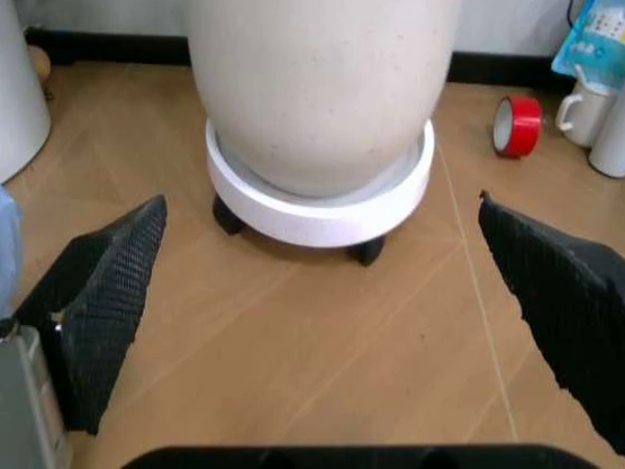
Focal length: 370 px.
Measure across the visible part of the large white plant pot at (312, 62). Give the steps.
Physical size ≈ 32.9 cm
Edges: (193, 62), (447, 62)
Size in the image = 447 − 193 = 254 px
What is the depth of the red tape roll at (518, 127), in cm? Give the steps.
Physical size ≈ 8.3 cm
Edges: (494, 125), (539, 129)
Size in the image = √((539 − 494)² + (129 − 125)²) = 45 px
Distance from the camera = focal length × physical size / size in the image = 370 × 8.3 / 45 = 68.2 cm
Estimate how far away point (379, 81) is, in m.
0.406
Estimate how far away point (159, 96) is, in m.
0.897
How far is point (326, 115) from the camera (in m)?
0.423
